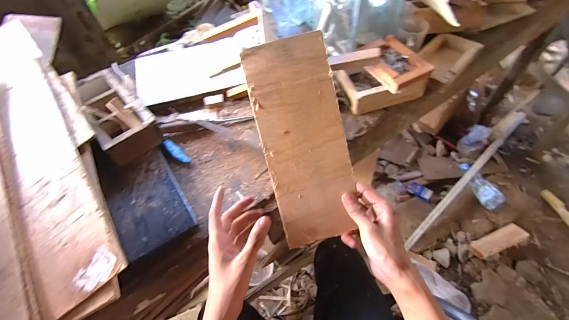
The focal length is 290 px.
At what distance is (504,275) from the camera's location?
1119 millimetres

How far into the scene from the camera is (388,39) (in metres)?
0.694

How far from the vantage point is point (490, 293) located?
1.087m

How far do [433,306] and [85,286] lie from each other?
1.543 ft

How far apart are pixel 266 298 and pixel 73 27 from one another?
214.9cm

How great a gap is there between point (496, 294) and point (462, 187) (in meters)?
0.436

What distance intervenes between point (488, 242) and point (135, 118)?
1.331m

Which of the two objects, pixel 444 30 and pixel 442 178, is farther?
pixel 442 178

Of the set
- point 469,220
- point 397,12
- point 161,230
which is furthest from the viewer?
point 469,220

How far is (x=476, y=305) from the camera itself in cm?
106.6

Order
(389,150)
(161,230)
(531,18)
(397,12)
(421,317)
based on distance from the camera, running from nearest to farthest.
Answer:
(421,317) → (161,230) → (397,12) → (531,18) → (389,150)

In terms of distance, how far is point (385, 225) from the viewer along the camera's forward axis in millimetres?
384

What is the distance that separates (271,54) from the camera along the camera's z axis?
1.252 feet

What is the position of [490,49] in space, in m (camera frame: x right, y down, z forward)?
(0.564, -0.305, 0.790)

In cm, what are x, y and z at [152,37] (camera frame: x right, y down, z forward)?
(-113.1, -105.7, 246.8)

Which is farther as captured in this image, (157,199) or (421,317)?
(157,199)

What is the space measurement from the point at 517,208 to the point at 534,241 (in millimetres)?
157

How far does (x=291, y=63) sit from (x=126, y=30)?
2.378 metres

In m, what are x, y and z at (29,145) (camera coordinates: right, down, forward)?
(-0.499, -0.029, 0.561)

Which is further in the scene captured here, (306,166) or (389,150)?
(389,150)

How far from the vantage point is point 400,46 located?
0.677 m

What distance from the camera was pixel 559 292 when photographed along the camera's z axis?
1104mm

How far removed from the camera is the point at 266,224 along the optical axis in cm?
37.6
